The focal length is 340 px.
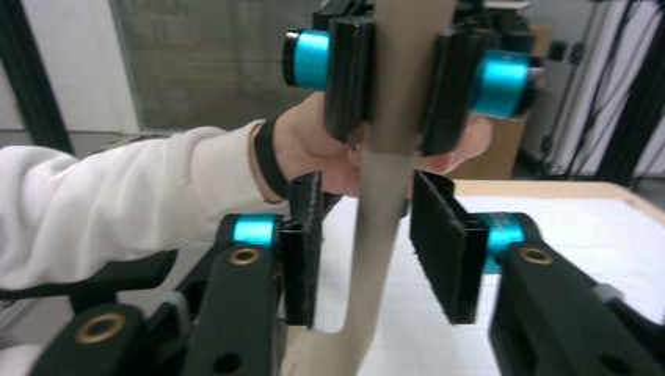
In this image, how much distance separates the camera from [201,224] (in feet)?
0.914

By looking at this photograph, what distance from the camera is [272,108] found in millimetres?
2605

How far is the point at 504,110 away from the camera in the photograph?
105mm

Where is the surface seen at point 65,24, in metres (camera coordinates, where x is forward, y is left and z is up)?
(2.411, 1.903, 1.165)

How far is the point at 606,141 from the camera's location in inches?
48.94

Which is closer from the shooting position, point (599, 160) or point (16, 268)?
point (16, 268)

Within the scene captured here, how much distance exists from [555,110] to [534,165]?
35.3 centimetres

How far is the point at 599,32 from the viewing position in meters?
1.635

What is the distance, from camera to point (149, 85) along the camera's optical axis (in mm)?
2563

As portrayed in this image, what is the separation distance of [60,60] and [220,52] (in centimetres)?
123.1

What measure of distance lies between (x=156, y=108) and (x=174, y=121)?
165 mm

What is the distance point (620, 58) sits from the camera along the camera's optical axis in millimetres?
1429

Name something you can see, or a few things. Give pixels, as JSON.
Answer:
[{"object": "handle", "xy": [380, 235]}]

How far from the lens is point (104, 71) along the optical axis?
254.2cm

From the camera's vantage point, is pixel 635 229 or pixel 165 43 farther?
pixel 165 43

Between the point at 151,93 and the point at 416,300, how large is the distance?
280.3 cm

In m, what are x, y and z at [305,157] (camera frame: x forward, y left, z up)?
(0.221, 0.017, 0.019)
